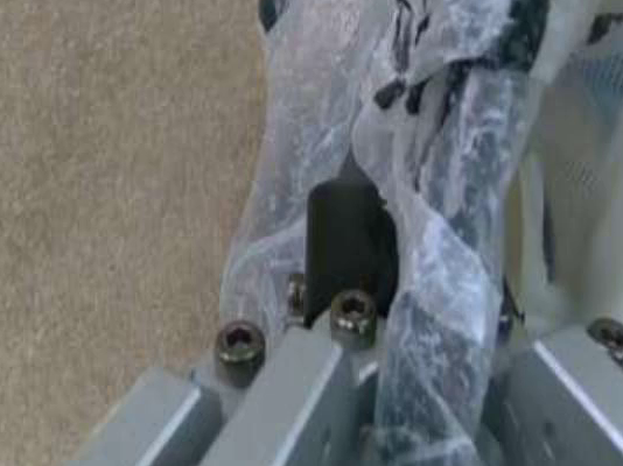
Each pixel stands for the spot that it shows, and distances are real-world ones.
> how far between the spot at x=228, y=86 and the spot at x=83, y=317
about 151 mm
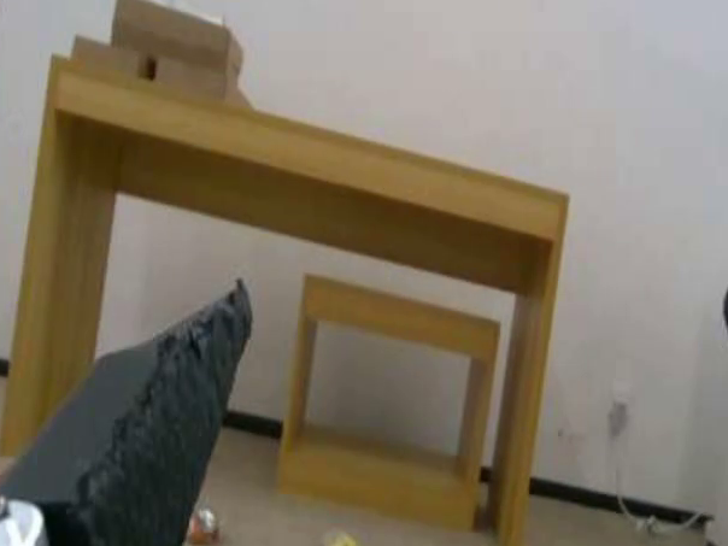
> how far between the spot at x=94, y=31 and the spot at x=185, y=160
about 630 mm
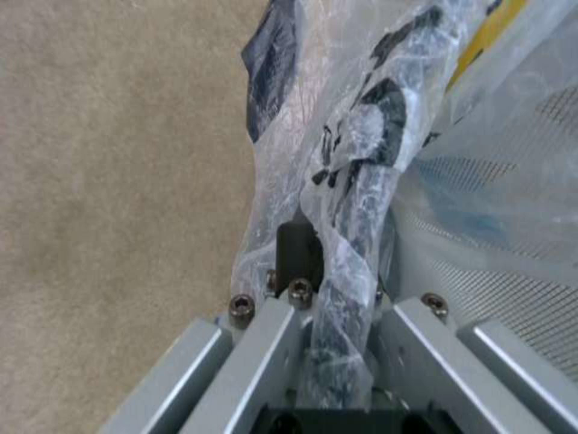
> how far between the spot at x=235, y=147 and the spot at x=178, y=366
about 415 mm
